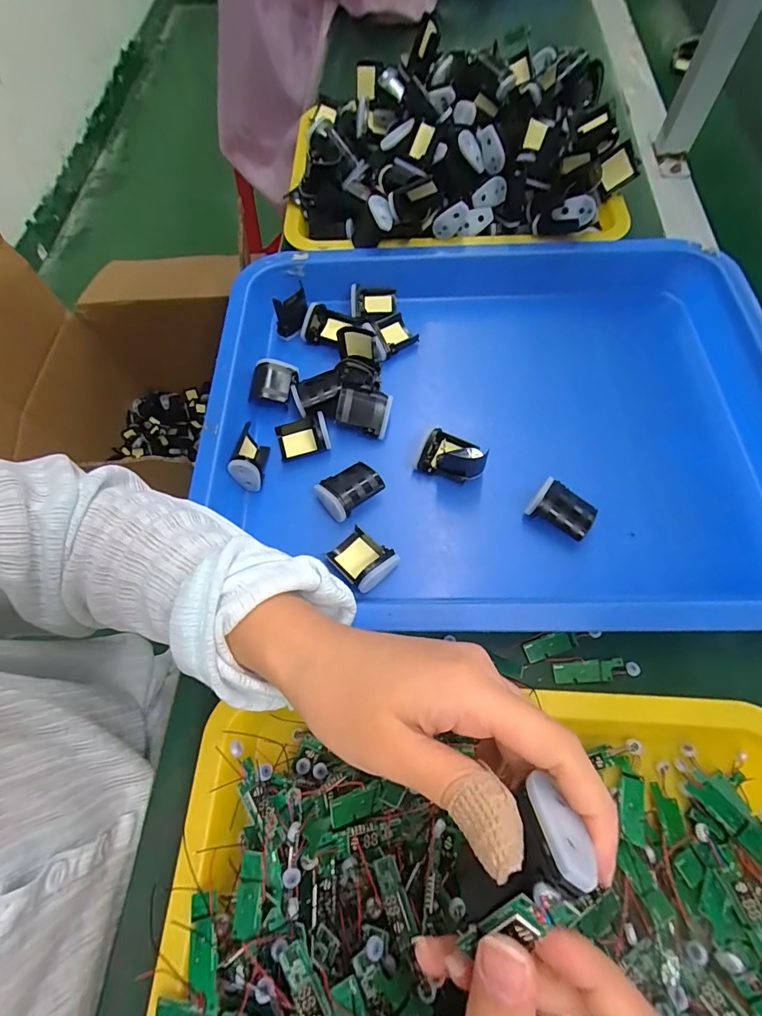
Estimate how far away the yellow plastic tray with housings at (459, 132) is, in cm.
43.9
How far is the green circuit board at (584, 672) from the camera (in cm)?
28.5
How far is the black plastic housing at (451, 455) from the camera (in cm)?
33.8
